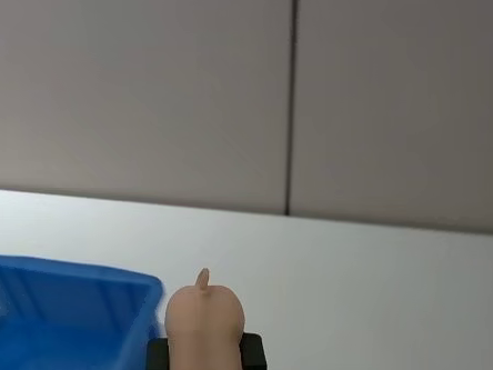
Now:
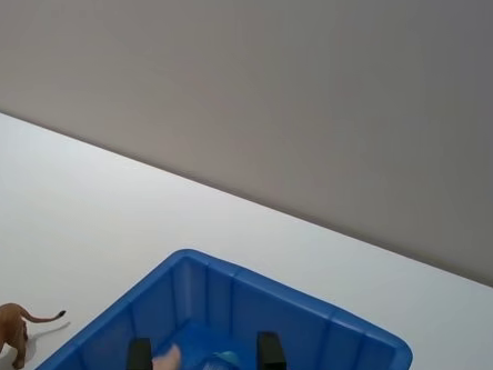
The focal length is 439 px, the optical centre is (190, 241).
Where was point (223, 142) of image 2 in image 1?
[16, 147]
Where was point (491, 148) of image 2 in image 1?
[216, 102]
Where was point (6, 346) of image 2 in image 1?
out of view
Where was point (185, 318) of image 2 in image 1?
[0, 316]
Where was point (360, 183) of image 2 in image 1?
[138, 155]
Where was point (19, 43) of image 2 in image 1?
out of view
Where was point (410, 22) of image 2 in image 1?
[119, 12]
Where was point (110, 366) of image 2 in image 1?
out of view
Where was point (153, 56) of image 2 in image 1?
out of view
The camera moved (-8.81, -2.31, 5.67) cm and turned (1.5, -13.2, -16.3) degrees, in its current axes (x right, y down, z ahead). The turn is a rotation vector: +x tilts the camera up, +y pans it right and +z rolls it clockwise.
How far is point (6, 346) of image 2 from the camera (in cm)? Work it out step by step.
In image 1: out of view, so can't triangulate
Depth by eye ≈ 36.2 cm
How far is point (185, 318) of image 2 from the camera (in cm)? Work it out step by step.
In image 1: (0, 316)
Lens distortion: small
Corrected for the turn = (0, 316) rotated by (-1.5, 13.2, 16.3) degrees = (96, 283)
Disparity in x = 96 − 185 = -89 px
Pixels from centre = 96 − 190 = -94 px
Depth = (focal length × move right − pixels from centre × move ahead) / disparity = (439 × (-8.81) − (-94) × 5.67) / (-89) = (-3867.59 − (-532.98)) / (-89) = -3334.61 / (-89) = 37.5 cm
